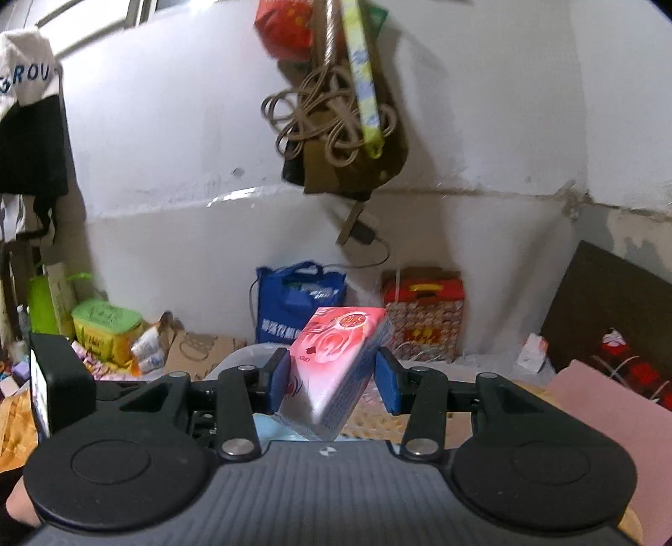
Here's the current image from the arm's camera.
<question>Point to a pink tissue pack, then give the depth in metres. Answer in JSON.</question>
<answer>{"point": [336, 361], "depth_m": 0.122}</answer>
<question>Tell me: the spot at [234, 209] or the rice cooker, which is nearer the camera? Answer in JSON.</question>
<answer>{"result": null}</answer>
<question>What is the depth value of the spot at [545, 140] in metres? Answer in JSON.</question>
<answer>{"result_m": 0.782}</answer>
